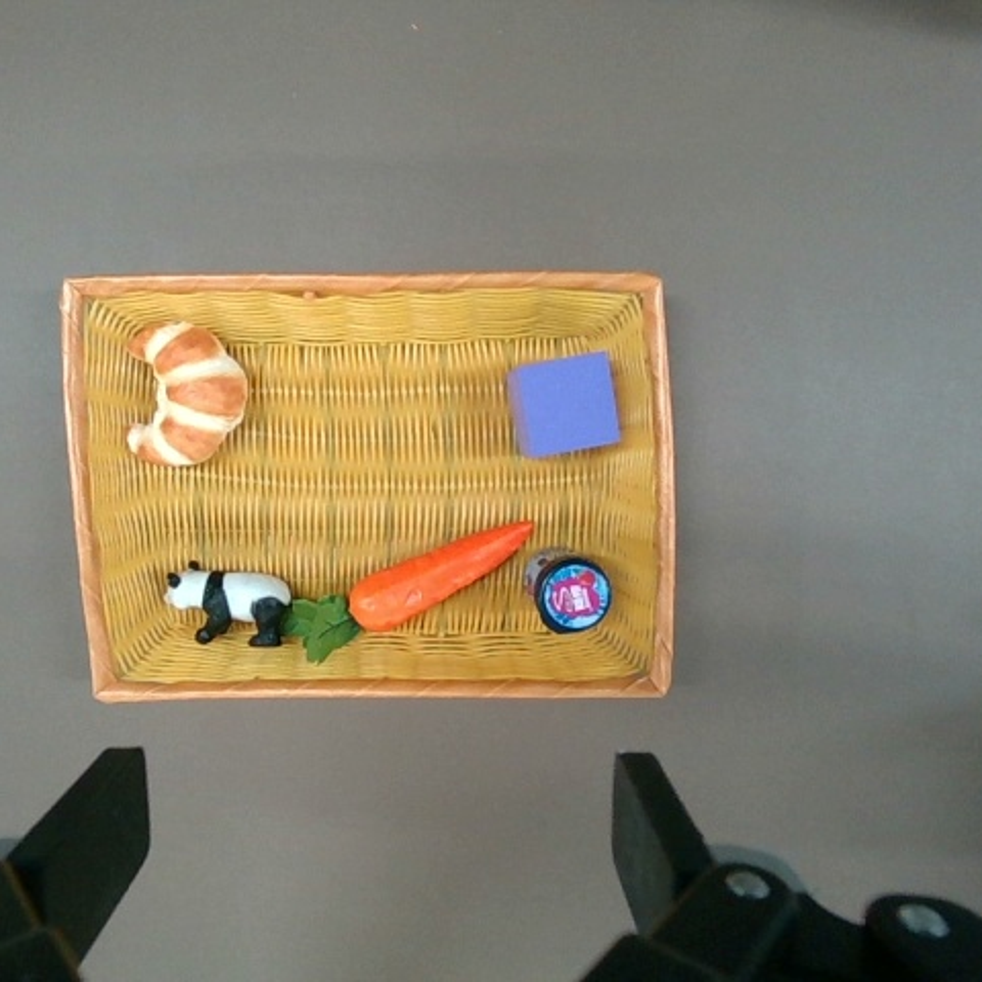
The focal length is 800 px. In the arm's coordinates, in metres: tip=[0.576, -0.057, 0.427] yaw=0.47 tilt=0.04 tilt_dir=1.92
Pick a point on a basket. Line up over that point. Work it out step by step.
Basket: at (371, 455)
Where the gripper would land: (414, 559)
Offset right in the picture ≈ -0.030 m
Offset up in the picture ≈ 0.076 m
Picture right, in the arm's axes = (cos(yaw), sin(yaw)) = (cos(0.47), sin(0.47)) = (0.892, 0.453)
Picture up, in the arm's axes = (-sin(yaw), cos(yaw)) = (-0.453, 0.892)
Move = offset right * picture right + offset up * picture up = -0.030 * (0.892, 0.453) + 0.076 * (-0.453, 0.892) = (-0.061, 0.054) m
New position = tip + move = (0.576, -0.057) + (-0.061, 0.054) = (0.515, -0.003) m
Distance to move = sqrt((-0.061)^2 + 0.054^2) = 0.081 m
Lined up before moving (within 0.02 m)? 0.081 >= 0.02, so no
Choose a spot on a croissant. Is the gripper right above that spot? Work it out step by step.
Croissant: at (203, 389)
Where the gripper would land: (414, 559)
Offset right in the picture ≈ -0.138 m
Offset up in the picture ≈ 0.122 m
Picture right, in the arm's axes = (cos(yaw), sin(yaw)) = (cos(0.47), sin(0.47)) = (0.892, 0.453)
Picture up, in the arm's axes = (-sin(yaw), cos(yaw)) = (-0.453, 0.892)
Move = offset right * picture right + offset up * picture up = -0.138 * (0.892, 0.453) + 0.122 * (-0.453, 0.892) = (-0.178, 0.046) m
New position = tip + move = (0.576, -0.057) + (-0.178, 0.046) = (0.398, -0.011) m
Distance to move = sqrt((-0.178)^2 + 0.046^2) = 0.184 m
Lined up (within 0.02 m)? 0.184 >= 0.02, so no
